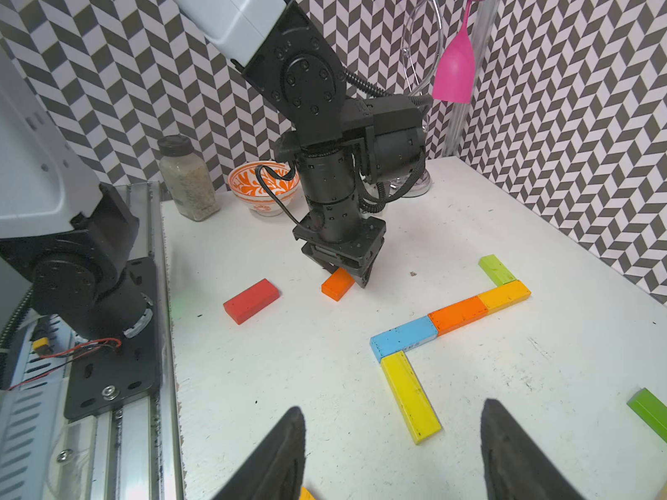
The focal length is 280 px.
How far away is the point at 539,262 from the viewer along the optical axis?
474mm

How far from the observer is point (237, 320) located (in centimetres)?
36.2

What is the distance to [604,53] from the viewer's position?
1.403ft

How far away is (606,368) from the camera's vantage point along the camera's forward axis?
0.33 metres

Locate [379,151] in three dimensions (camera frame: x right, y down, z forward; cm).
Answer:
(4.8, -9.1, 27.8)

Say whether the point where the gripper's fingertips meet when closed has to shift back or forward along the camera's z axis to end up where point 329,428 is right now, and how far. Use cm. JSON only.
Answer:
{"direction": "forward", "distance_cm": 18.8}

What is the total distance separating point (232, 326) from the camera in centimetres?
36.3

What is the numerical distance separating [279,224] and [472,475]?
0.43 metres

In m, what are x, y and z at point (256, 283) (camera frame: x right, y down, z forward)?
(-0.101, 0.044, 0.399)

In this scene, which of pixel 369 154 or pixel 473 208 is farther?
pixel 473 208

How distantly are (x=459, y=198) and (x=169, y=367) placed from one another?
1.997 ft

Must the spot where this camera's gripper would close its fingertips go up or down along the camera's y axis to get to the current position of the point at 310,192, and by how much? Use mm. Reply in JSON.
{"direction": "up", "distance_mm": 109}

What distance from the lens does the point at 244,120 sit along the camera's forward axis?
58.0 cm

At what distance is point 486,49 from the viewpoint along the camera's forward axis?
64.5cm

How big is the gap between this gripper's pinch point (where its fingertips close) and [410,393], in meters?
0.23

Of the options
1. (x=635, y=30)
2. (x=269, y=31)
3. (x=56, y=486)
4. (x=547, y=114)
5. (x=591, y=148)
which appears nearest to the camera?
(x=269, y=31)

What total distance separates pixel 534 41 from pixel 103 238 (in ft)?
2.53

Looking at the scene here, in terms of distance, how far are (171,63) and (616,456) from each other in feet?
2.56

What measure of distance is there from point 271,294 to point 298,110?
22.7cm

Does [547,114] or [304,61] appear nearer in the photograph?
[304,61]

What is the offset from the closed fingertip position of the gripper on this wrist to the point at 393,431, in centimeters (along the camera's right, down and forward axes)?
(4.5, 12.1, 18.6)

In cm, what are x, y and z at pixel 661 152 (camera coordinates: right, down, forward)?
(51.8, -14.5, 38.0)

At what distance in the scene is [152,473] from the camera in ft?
0.85

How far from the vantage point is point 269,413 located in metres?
0.29

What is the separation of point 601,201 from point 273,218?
0.61 metres

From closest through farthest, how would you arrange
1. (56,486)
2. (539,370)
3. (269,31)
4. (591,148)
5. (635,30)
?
(269,31) < (56,486) < (539,370) < (635,30) < (591,148)

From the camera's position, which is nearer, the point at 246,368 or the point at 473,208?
the point at 246,368
